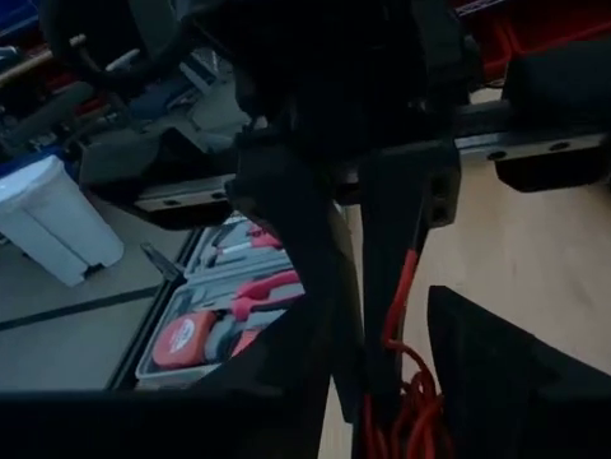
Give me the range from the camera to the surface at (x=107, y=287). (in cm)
229.5 centimeters.

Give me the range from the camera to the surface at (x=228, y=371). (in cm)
6.4 centimeters.

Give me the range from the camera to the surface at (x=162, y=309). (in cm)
49.2 centimeters.

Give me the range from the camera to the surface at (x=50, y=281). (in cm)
262.7 centimeters.

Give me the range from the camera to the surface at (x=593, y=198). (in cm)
36.8 centimeters.

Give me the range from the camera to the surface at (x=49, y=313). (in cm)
232.9 centimeters.

